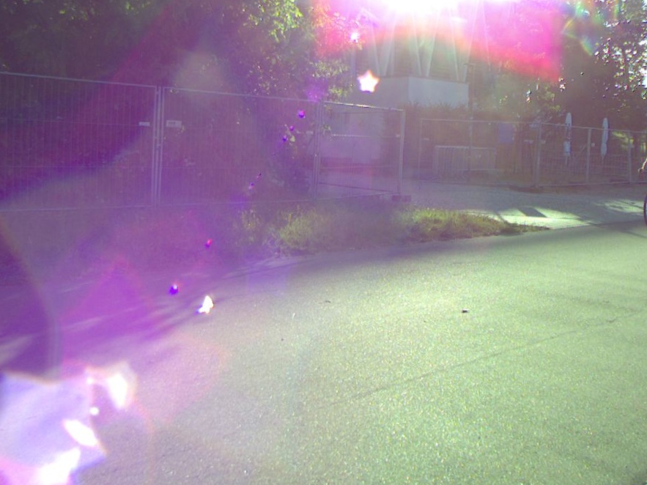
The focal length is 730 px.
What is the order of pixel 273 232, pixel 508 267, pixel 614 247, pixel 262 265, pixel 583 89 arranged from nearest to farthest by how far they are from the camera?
pixel 262 265
pixel 508 267
pixel 273 232
pixel 614 247
pixel 583 89

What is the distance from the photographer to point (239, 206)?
11.1 m

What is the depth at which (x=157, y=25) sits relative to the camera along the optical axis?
10.9 m

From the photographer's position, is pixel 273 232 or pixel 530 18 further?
pixel 530 18

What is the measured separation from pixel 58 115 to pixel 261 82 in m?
3.65

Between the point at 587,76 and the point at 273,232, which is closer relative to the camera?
the point at 273,232

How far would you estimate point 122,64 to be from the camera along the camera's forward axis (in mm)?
12408

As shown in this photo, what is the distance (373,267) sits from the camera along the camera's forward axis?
7.82m

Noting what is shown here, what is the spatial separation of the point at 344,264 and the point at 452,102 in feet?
82.6

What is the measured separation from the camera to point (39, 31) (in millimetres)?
11047

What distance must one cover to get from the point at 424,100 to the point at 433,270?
23585mm

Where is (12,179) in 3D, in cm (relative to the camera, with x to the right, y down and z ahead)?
(-464, -89, 1050)

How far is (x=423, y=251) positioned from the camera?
903 centimetres

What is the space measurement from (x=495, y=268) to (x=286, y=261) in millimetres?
2250

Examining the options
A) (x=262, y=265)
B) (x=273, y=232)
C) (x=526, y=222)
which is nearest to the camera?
(x=262, y=265)

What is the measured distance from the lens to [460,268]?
8015 mm

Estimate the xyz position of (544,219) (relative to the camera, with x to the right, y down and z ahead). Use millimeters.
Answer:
(3933, -428, 13499)

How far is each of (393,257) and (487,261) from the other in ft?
3.50

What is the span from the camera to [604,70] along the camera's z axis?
52.3 meters

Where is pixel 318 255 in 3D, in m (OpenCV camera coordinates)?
(-0.07, 0.14, 8.36)

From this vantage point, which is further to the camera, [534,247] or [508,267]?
[534,247]

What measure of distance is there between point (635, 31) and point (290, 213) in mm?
55593

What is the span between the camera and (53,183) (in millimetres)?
10524
